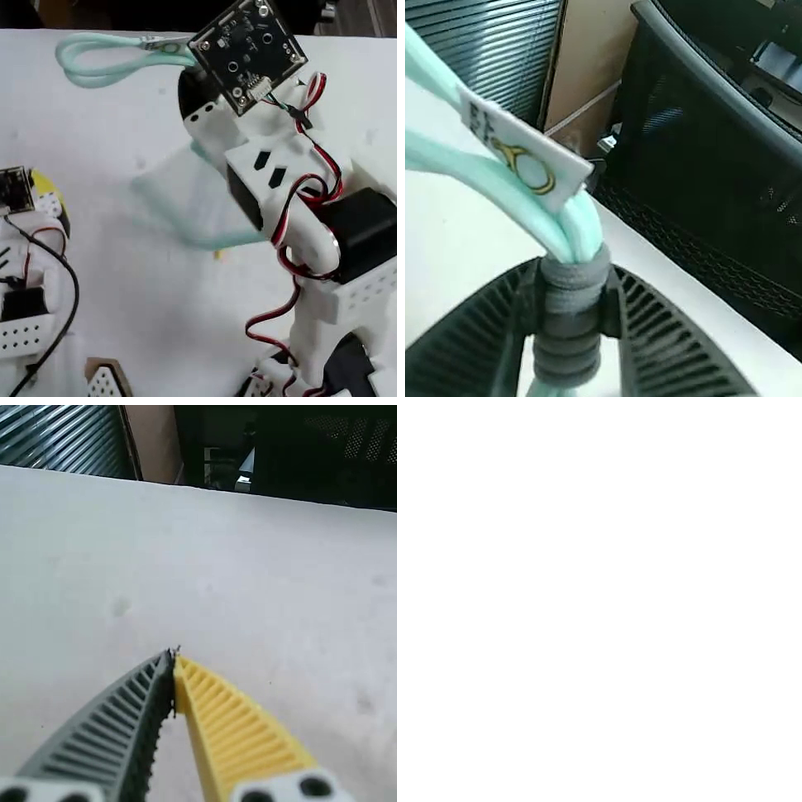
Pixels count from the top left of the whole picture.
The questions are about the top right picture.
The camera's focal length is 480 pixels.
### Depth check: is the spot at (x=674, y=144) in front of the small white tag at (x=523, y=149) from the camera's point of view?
no

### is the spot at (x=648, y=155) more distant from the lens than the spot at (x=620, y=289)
yes

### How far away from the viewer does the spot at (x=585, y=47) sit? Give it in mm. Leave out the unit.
1251

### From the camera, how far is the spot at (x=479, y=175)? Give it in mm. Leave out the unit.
114

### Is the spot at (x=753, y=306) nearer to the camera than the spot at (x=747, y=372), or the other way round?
spot at (x=747, y=372)

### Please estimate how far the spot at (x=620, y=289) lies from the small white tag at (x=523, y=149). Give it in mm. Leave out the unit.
43

